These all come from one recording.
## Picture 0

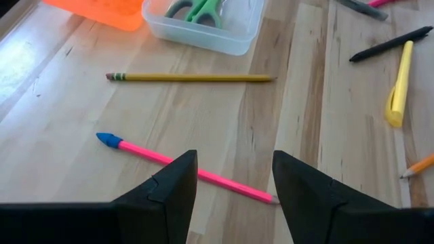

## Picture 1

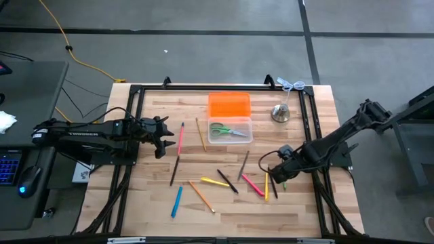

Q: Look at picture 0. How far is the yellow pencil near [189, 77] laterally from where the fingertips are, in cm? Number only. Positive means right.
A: -4.2
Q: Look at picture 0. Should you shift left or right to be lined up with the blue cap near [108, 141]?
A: left
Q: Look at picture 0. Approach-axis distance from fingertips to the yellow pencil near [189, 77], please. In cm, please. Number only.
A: 15.1
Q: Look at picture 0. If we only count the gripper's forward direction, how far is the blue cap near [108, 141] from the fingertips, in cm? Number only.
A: 8.9
